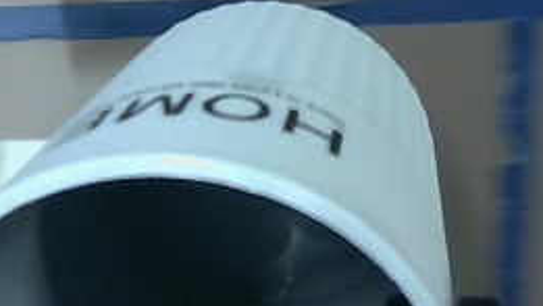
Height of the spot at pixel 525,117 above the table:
0 centimeters
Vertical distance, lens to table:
25 centimeters
